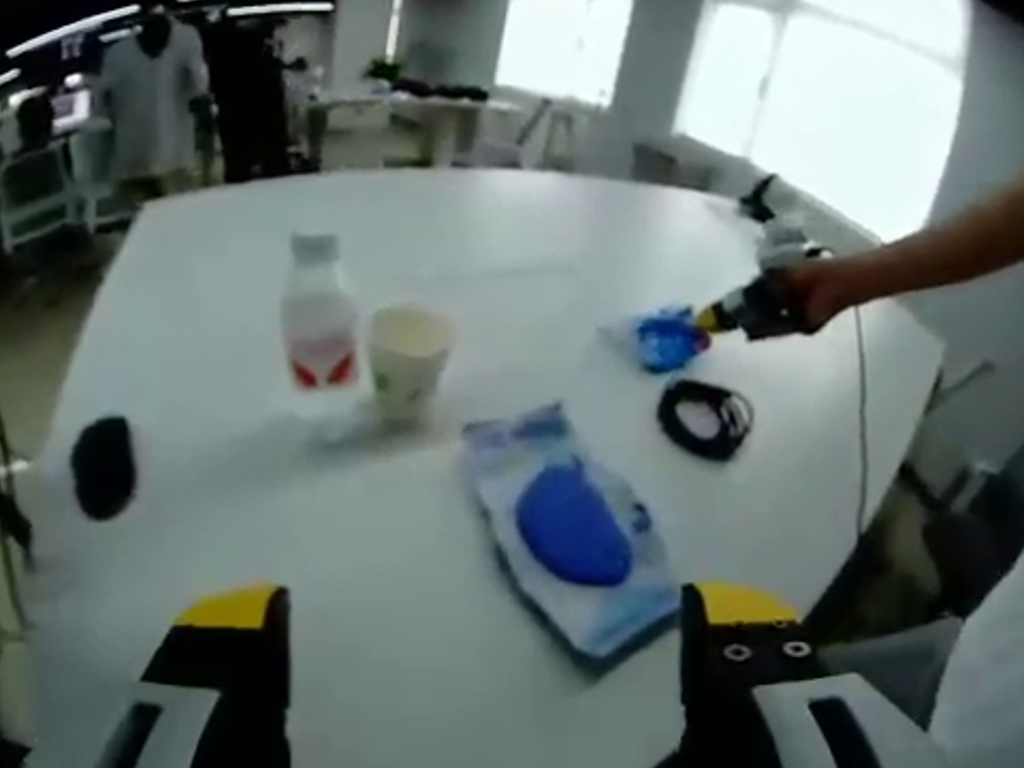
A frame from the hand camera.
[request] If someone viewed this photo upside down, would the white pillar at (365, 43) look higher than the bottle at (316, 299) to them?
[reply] no
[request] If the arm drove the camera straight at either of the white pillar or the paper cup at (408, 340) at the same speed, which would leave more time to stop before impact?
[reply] the white pillar
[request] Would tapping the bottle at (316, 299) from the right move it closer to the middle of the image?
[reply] no
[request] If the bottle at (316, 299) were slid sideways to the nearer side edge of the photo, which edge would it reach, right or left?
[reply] left
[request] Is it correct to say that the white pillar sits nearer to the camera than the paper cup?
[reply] no
